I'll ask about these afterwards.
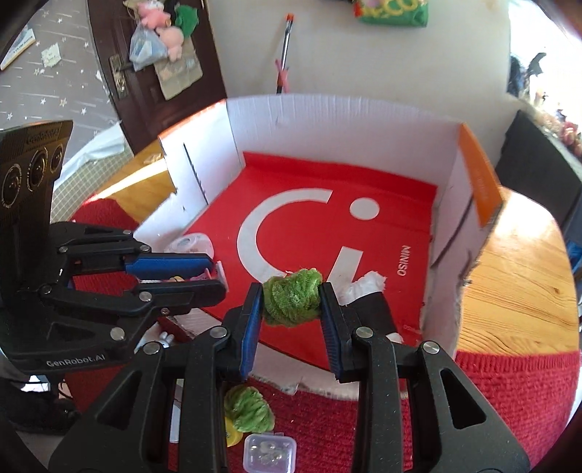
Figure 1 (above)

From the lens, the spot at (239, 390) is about 13 cm away.
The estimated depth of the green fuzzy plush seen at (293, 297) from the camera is 10 cm.
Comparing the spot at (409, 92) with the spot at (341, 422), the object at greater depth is the spot at (409, 92).
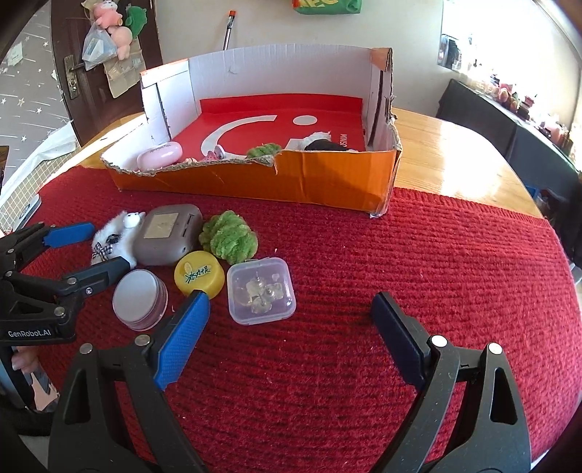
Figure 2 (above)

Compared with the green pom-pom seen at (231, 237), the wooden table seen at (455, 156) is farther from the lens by 11 cm.
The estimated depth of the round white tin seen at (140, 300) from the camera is 9 cm.
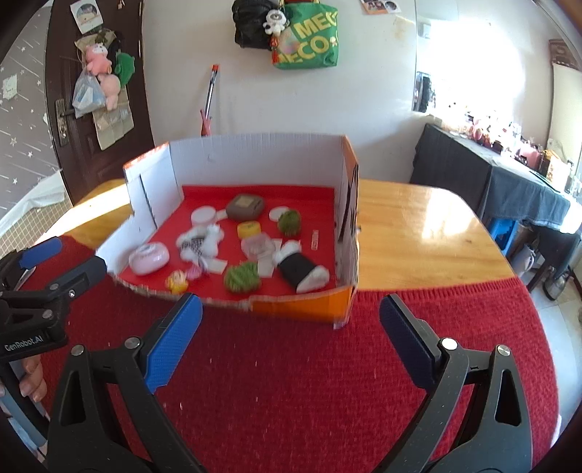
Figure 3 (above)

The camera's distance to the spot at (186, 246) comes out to 24 cm.
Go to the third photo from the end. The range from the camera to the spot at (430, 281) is 16 cm.
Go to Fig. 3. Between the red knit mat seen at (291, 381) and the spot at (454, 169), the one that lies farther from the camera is the spot at (454, 169).
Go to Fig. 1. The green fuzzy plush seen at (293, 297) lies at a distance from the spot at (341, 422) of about 10 cm.
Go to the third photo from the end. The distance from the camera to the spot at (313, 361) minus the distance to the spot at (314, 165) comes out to -11 cm.
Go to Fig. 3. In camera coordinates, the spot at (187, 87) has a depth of 110 cm.
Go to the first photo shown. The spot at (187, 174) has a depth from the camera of 22 cm.
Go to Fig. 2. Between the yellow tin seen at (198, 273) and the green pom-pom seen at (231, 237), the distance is 3 cm.
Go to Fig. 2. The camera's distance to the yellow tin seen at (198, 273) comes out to 11 cm.
